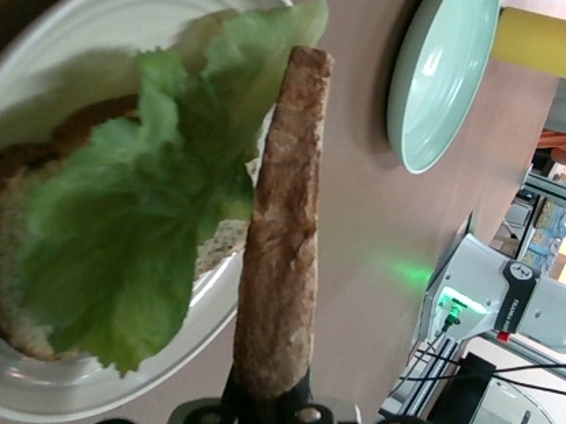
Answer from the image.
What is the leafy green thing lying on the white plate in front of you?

It is a piece of lettuce.

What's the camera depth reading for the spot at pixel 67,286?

approximately 7.4 inches

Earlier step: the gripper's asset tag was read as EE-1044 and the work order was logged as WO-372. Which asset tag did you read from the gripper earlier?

EE-1044

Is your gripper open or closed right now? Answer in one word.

Closed

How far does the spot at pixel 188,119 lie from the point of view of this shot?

approximately 7.3 inches

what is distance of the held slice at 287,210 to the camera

approximately 5.4 inches

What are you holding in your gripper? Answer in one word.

Bread

